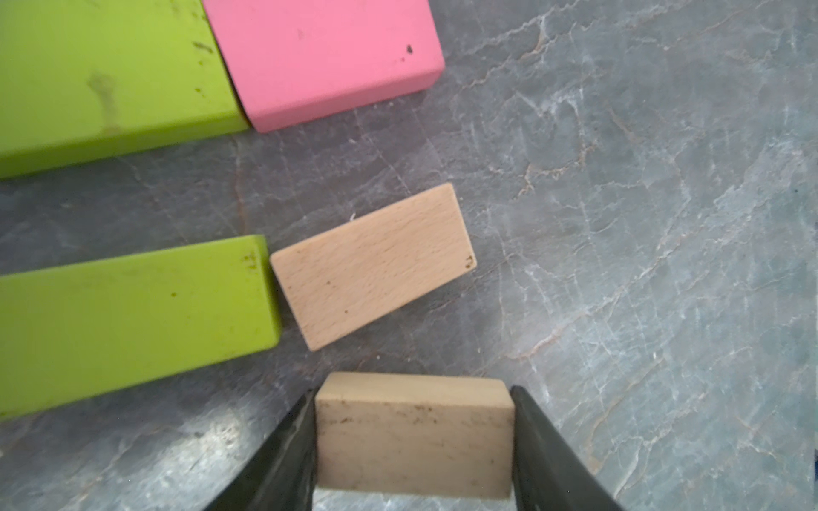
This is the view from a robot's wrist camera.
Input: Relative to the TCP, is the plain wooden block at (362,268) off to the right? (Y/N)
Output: N
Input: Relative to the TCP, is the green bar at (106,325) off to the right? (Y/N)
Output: N
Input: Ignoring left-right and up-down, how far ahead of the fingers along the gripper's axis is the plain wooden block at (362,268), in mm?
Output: 13
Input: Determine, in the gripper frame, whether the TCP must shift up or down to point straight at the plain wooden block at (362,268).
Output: up
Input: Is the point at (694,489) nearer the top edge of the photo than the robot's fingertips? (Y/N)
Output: N
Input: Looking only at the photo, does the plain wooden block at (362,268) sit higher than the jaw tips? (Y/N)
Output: Y
